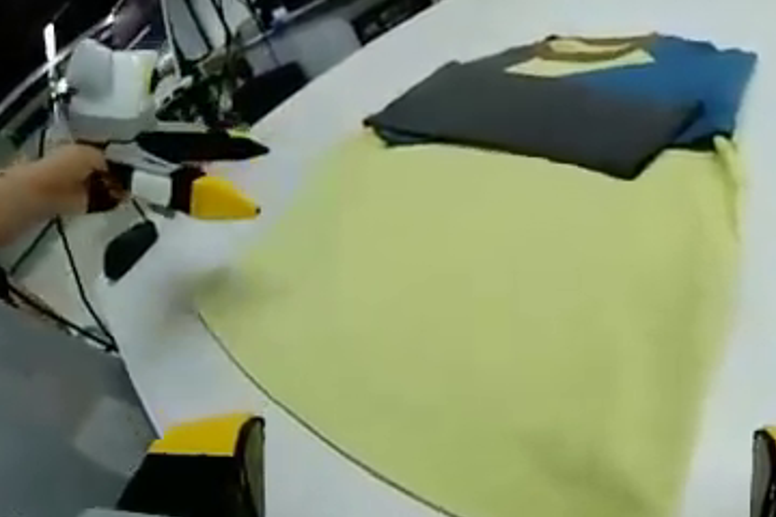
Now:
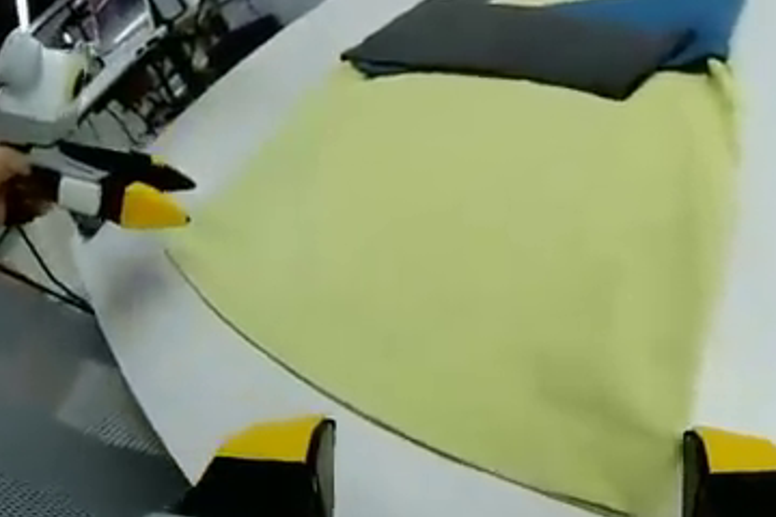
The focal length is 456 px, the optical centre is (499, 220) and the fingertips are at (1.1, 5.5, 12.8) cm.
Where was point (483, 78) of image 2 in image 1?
[499, 153]
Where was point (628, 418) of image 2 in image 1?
[622, 487]
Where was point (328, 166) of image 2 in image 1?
[351, 237]
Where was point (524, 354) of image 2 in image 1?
[528, 427]
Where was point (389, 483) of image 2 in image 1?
out of view
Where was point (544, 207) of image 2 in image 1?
[553, 289]
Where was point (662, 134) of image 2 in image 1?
[669, 214]
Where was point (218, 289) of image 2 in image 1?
[244, 347]
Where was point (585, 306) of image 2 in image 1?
[587, 384]
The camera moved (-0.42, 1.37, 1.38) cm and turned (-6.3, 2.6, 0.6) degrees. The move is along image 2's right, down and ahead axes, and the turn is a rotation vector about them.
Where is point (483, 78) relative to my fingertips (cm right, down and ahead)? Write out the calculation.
Same point in image 1: (499, 153)
Lens distortion: too large to triangulate
Depth by eye ≈ 30.8 cm
Right of the camera ≈ -1.1 cm
Down from the camera ≈ -10.0 cm
From the fingertips = (right, down, depth) − fingertips = (-1.1, -10.0, 30.8) − (1.1, 5.5, 12.8) = (-2.2, -15.5, 18.0) cm
Between the fingers? no
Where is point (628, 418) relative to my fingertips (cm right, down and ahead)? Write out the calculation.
Same point in image 1: (622, 487)
Lens distortion: too large to triangulate
Depth by eye ≈ 12.8 cm
Right of the camera ≈ 4.0 cm
Down from the camera ≈ 6.1 cm
From the fingertips = (right, down, depth) − fingertips = (4.0, 6.1, 12.8) − (1.1, 5.5, 12.8) = (2.9, 0.6, 0.0) cm
Between the fingers? maybe
